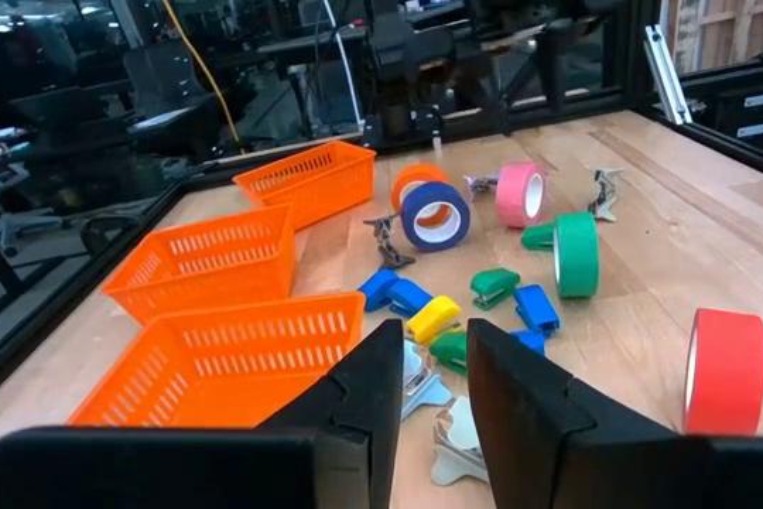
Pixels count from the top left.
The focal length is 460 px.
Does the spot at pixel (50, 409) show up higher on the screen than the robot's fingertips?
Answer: no
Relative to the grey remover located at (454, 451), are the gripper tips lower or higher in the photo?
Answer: higher
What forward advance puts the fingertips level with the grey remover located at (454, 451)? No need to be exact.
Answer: 89 mm
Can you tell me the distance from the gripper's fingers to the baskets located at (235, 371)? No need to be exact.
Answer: 256 mm
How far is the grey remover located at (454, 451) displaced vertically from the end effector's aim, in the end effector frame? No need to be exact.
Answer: down: 116 mm
